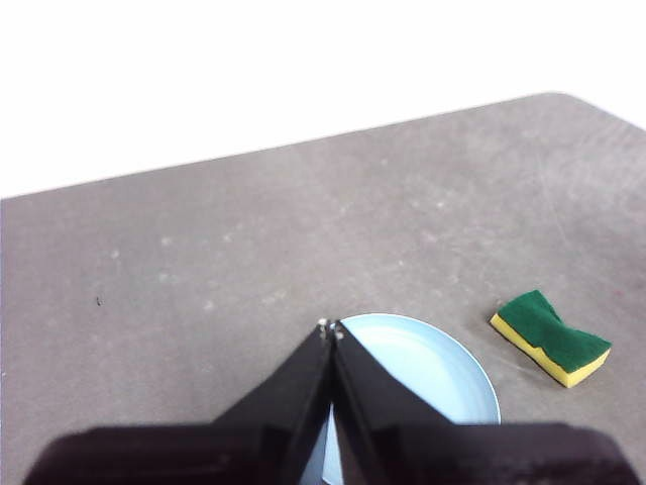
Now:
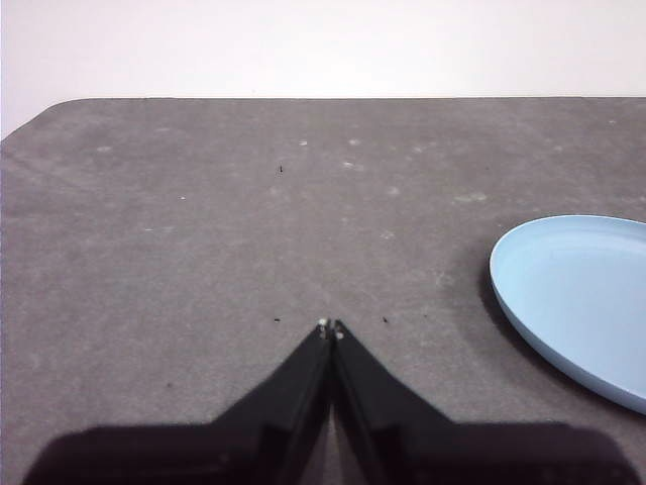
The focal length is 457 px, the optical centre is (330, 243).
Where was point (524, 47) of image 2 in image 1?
[305, 100]
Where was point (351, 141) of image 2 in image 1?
[164, 241]
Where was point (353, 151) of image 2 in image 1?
[167, 255]
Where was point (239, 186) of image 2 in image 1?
[60, 339]
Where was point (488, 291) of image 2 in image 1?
hidden
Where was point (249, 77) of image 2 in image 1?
[40, 171]
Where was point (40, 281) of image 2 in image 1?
out of view
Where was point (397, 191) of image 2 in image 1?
[212, 305]
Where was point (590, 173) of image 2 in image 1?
[365, 238]
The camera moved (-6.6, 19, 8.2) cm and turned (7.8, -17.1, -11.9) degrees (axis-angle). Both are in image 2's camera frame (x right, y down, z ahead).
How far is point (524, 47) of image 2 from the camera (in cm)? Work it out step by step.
Match in image 1: (305, 100)
Lens distortion: small
Without the rotation = (305, 100) rotated by (-7.8, 17.1, 11.9) degrees = (466, 174)
Parallax in y = 174 - 47 = 127 px
Pixels from centre = 174 - 243 = -69 px
Depth = (focal length * move down - pixels from centre * move ahead) / parallax = (457 * 19 - (-69) * 8.2) / 127 = (8683 - (-565.8)) / 127 = 9248.8 / 127 = 72.8 cm
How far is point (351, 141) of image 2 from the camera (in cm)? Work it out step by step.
Match in image 1: (164, 241)
Lens distortion: small
Without the rotation = (164, 241) rotated by (-7.8, 17.1, 11.9) degrees = (303, 283)
Parallax in y = 283 - 141 = 142 px
Pixels from centre = 283 - 243 = 40 px
Depth = (focal length * move down - pixels from centre * move ahead) / parallax = (457 * 19 - 40 * 8.2) / 142 = (8683 - 328) / 142 = 8355 / 142 = 58.8 cm
